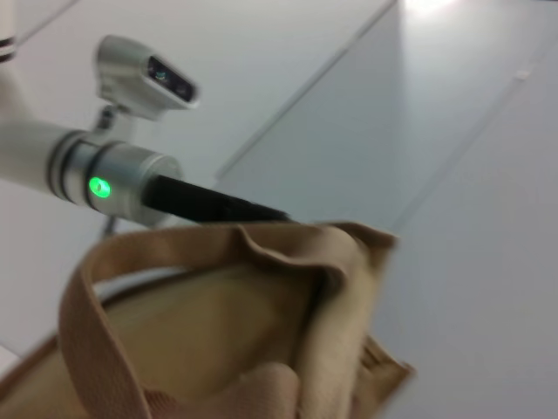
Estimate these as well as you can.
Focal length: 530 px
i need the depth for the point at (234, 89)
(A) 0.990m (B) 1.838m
A
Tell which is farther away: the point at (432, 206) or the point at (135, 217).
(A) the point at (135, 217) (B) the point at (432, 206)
B
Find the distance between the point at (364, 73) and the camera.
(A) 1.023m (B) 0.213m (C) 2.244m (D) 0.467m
A
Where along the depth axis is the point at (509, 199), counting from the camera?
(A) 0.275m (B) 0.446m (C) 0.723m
C
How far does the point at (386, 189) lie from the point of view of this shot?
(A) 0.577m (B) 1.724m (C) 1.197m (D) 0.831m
D
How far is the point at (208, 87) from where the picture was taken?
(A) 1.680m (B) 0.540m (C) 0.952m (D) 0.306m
C
